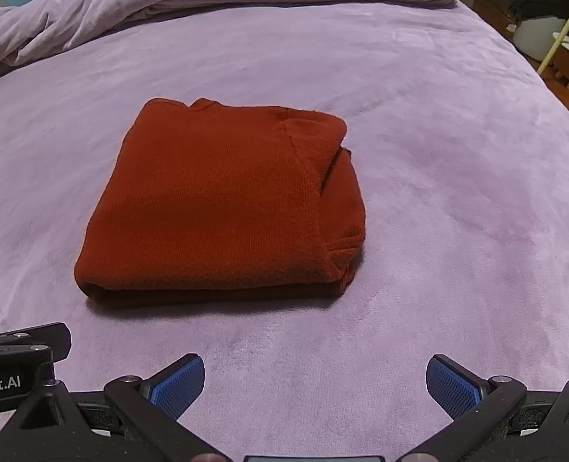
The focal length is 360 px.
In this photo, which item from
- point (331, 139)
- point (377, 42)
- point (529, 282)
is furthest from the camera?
point (377, 42)

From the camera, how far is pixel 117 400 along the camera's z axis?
0.236 ft

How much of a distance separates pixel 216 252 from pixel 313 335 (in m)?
0.089

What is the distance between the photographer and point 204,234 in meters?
0.256

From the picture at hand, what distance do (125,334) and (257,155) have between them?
0.180 m

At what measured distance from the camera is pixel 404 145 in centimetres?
36.9

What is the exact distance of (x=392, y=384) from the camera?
21.2 centimetres

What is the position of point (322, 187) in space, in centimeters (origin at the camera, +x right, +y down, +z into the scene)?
(3.0, -3.6, 29.2)

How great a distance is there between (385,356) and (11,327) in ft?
1.124

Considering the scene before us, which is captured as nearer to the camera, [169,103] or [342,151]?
[342,151]

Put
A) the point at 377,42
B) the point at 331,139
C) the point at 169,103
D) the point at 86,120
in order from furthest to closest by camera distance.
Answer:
the point at 377,42
the point at 86,120
the point at 169,103
the point at 331,139

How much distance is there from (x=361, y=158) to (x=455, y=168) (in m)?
0.100

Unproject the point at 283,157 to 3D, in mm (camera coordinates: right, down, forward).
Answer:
(-1, -60, 289)

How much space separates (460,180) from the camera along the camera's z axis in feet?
1.086

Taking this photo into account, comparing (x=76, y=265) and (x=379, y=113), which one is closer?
(x=76, y=265)

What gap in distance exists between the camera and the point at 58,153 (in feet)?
1.435

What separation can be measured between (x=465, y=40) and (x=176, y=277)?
0.677 meters

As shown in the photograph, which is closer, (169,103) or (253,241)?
(253,241)

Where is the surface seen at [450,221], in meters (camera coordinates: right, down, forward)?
(0.147, -0.012, 0.298)

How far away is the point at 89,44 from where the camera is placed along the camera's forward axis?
0.747 m

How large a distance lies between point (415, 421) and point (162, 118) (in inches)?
14.29

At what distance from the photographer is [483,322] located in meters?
0.229
